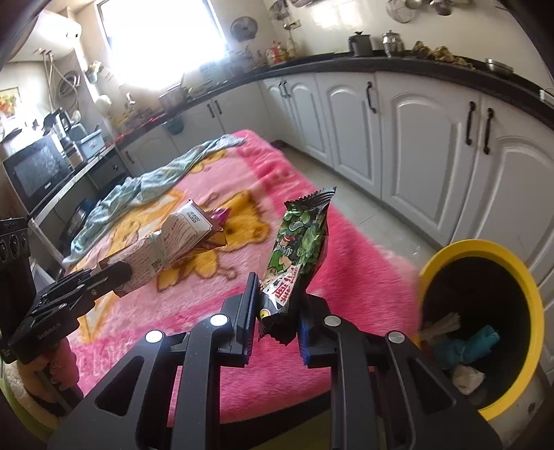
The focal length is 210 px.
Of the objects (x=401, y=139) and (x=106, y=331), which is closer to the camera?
(x=106, y=331)

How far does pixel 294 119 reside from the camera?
1341 mm

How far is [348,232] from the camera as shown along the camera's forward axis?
0.842 ft

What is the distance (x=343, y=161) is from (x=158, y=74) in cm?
191.3

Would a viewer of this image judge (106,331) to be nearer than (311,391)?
No

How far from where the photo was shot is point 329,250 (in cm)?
24.4

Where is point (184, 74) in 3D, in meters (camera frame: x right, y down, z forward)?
(-0.737, -1.241, 1.267)

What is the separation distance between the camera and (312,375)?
0.510 feet

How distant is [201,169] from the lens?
0.576 meters

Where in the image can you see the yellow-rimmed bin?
[481, 332]

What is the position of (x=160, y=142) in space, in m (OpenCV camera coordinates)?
(-0.917, -0.683, 1.417)

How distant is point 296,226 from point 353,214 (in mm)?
1032

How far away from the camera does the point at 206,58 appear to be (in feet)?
5.035

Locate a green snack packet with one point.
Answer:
(300, 253)

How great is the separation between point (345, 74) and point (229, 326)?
0.934 metres

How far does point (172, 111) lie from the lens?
1.351 m

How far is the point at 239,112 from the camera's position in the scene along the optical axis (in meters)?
1.556

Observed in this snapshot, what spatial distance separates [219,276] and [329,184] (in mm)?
1134

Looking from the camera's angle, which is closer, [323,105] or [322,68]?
[322,68]
